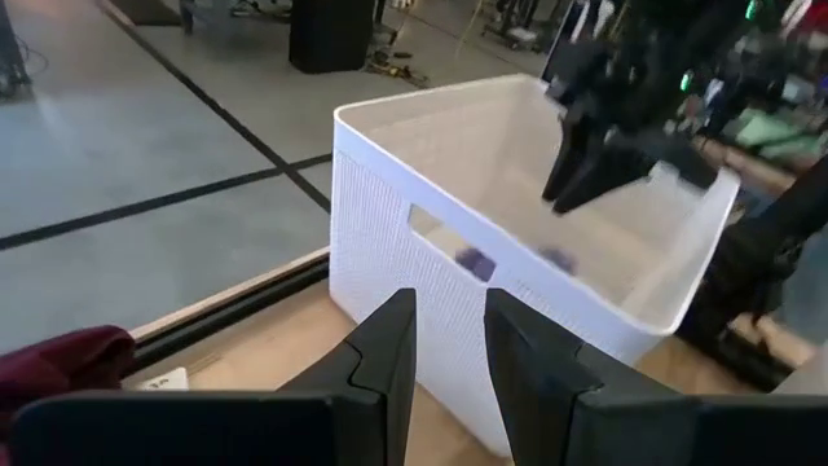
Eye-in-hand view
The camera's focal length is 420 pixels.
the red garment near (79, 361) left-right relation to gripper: left
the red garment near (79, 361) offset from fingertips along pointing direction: 14 cm
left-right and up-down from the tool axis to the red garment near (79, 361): left by 24 cm / down by 12 cm
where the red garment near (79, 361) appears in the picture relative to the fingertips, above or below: below
